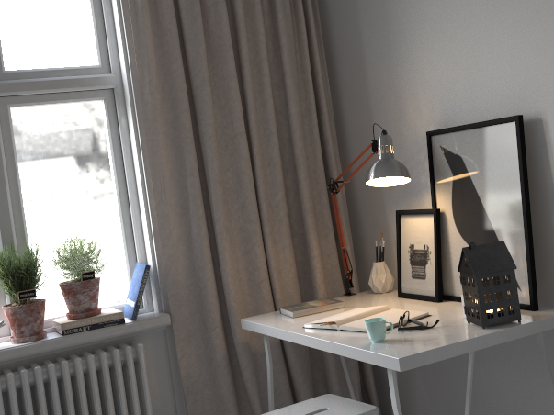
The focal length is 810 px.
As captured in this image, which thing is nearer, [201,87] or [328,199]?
[201,87]

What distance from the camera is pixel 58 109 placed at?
10.8 feet

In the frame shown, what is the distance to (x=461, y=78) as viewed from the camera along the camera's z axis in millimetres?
2813

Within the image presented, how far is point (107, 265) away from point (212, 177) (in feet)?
1.87

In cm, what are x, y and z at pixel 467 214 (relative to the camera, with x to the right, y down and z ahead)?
(66, 2, 279)

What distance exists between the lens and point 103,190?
3.36 metres

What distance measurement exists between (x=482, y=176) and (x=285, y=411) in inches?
40.2

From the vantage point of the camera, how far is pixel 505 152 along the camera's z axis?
259cm

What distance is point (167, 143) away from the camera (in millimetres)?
3258

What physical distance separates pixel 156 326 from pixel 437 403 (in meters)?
1.15

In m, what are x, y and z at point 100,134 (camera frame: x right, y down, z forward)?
(-0.72, -0.30, 3.36)

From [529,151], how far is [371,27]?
1.00 m

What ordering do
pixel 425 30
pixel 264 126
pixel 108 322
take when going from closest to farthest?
pixel 425 30 < pixel 108 322 < pixel 264 126

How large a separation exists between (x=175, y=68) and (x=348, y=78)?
2.49 feet

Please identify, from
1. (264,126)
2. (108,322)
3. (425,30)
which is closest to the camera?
(425,30)

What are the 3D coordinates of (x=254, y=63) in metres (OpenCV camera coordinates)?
(-0.10, -0.61, 3.44)

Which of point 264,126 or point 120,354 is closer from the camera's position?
point 120,354

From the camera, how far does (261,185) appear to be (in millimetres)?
3371

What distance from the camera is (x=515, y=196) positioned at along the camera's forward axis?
256cm

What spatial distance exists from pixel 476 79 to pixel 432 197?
0.47 metres

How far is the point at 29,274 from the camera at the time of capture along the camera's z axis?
10.0 ft

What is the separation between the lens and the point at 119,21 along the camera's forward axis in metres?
3.28

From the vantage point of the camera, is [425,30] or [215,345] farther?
[215,345]
